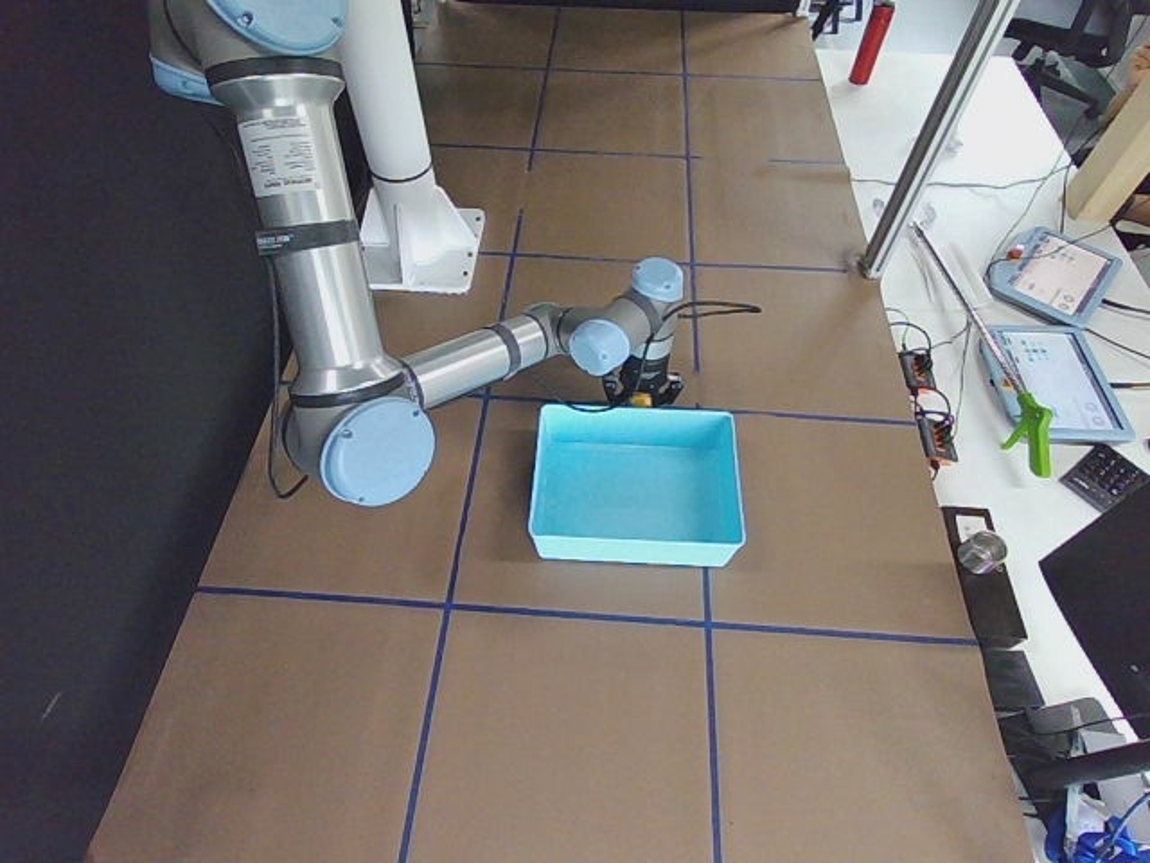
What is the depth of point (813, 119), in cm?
179.0
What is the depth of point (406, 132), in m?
1.206
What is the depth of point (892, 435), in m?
1.203
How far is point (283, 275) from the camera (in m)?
0.627
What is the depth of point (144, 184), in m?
0.955
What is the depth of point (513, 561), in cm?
106.2
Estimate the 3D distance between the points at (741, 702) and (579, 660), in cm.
23.7
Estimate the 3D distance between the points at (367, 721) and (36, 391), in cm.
59.5
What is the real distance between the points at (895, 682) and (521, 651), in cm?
54.3
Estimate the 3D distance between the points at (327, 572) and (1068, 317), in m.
1.629
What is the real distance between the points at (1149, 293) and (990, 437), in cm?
66.2
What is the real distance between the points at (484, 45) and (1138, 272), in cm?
187.2
